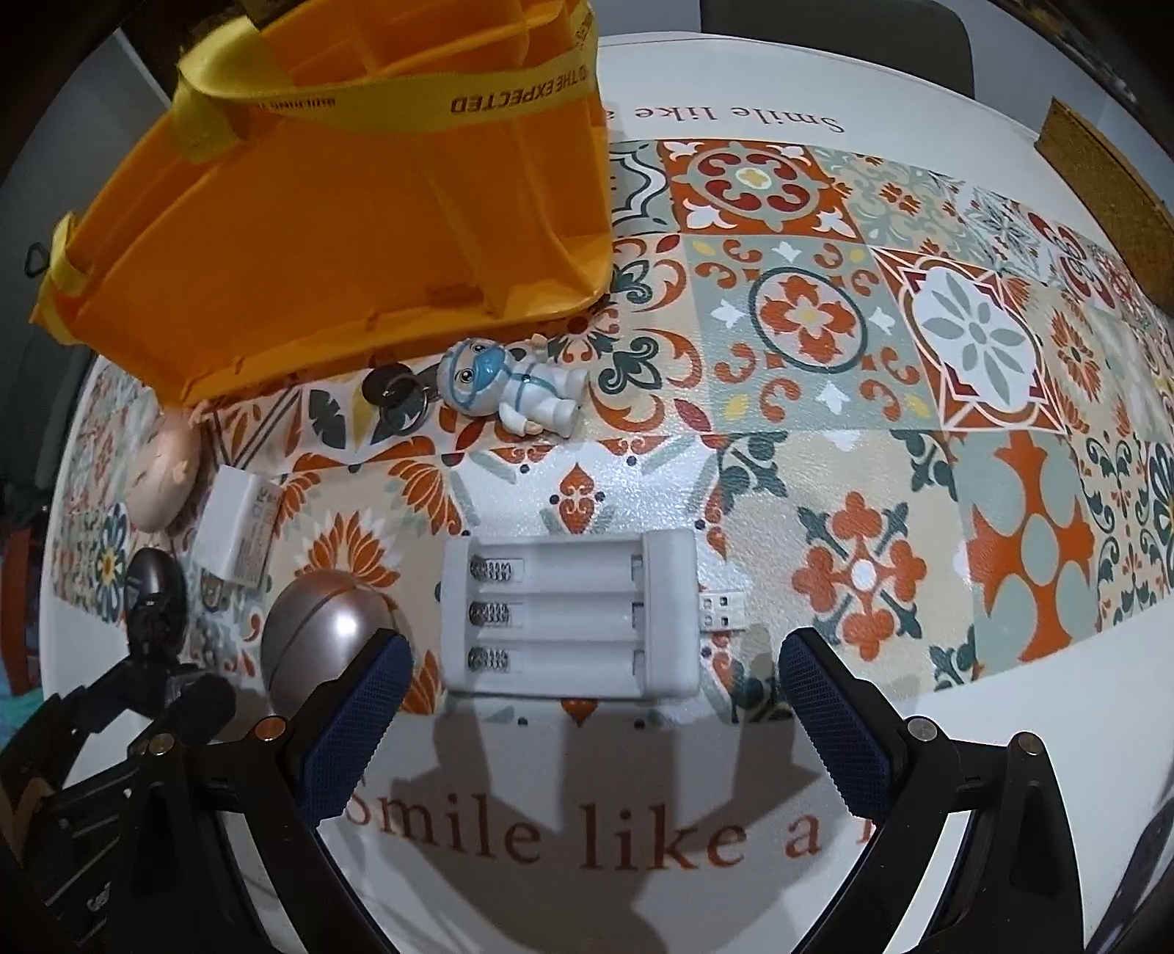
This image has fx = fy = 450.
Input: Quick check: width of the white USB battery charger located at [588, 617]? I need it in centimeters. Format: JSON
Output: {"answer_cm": 4.8}
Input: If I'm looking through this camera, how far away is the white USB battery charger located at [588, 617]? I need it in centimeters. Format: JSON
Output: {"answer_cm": 12.9}
